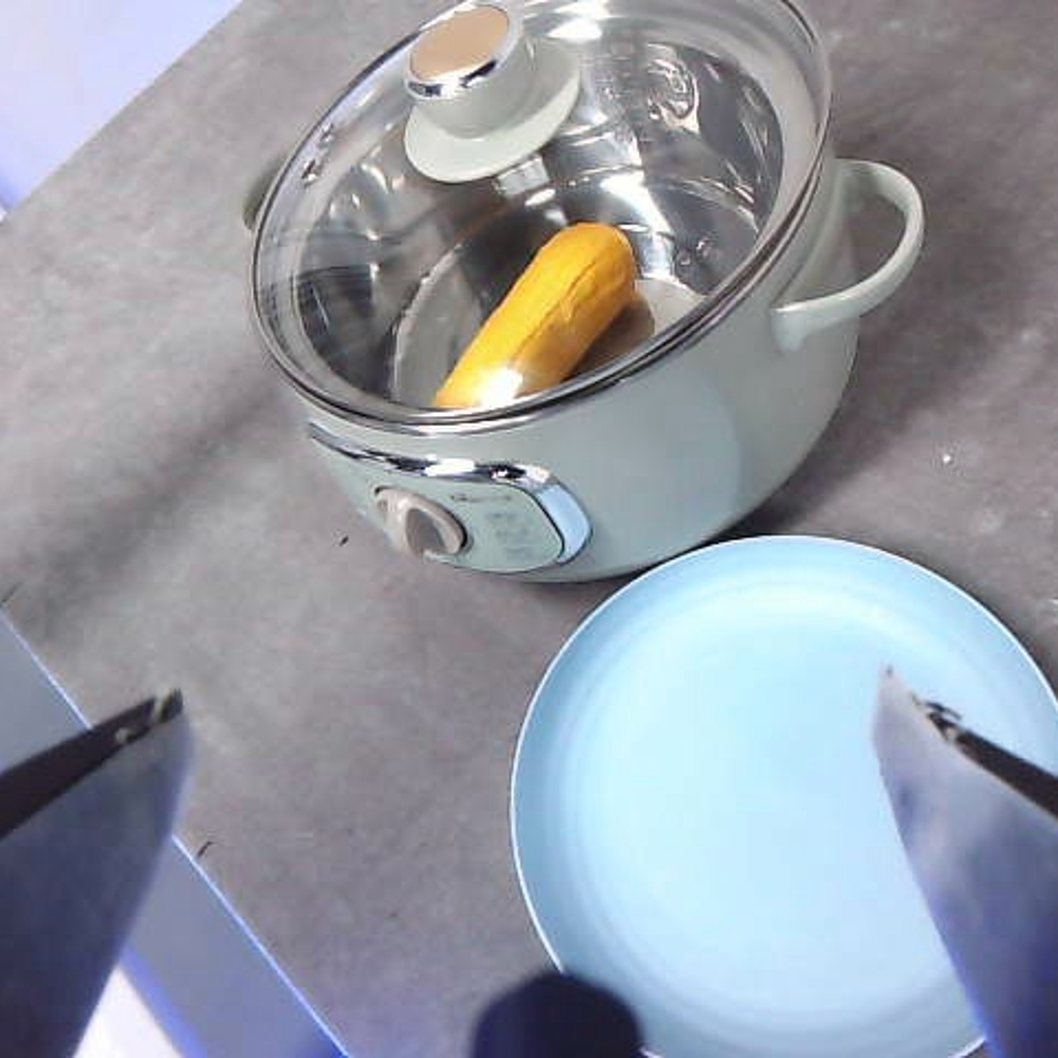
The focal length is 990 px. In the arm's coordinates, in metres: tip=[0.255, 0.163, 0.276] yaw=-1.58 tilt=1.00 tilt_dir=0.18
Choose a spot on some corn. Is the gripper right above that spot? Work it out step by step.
Corn: at (541, 318)
Where the gripper would land: (744, 1022)
Offset right in the image: about -0.048 m
Offset up in the image: about 0.259 m
Image right, in the arm's axes = (cos(yaw), sin(yaw)) = (cos(-1.58), sin(-1.58)) = (-0.009, -1.000)
Image up, in the arm's axes = (-sin(yaw), cos(yaw)) = (1.000, -0.009)
Move = offset right * image right + offset up * image up = -0.048 * (-0.009, -1.000) + 0.259 * (1.000, -0.009) = (0.259, 0.046) m
New position = tip + move = (0.255, 0.163) + (0.259, 0.046) = (0.514, 0.209) m
Length of the move = sqrt(0.259^2 + 0.046^2) = 0.263 m
Lined up (within 0.02 m)? 0.263 >= 0.02, so no
